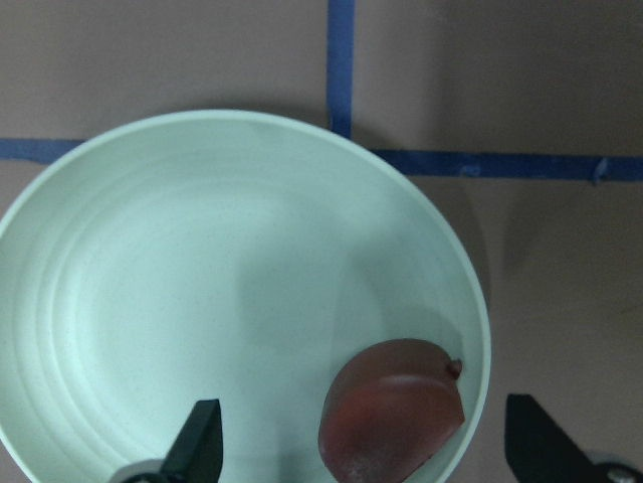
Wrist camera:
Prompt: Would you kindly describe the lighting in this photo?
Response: Rather dim, with soft shadows.

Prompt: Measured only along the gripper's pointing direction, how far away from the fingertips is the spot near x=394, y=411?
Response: 9 millimeters

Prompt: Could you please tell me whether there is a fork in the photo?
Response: No, there isn't.

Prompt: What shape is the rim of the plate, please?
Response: The rim of the plate is round.

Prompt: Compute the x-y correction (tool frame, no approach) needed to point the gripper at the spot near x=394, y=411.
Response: 13 millimeters to the right, then 5 millimeters down

